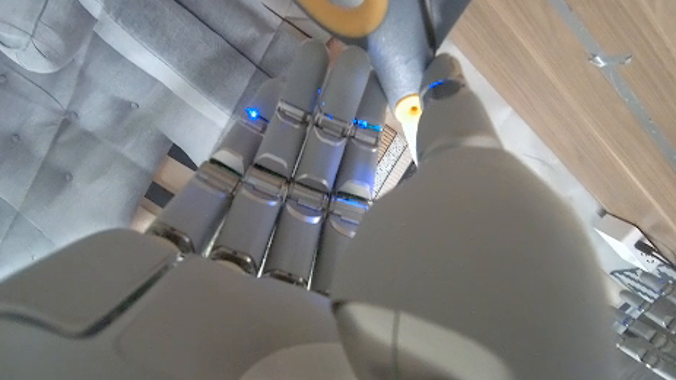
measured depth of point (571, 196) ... 782 mm
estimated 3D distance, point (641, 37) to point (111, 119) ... 750 mm
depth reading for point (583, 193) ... 787 mm
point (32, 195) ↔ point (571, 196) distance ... 1131 mm
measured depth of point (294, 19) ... 599 mm
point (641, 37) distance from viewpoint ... 319 mm
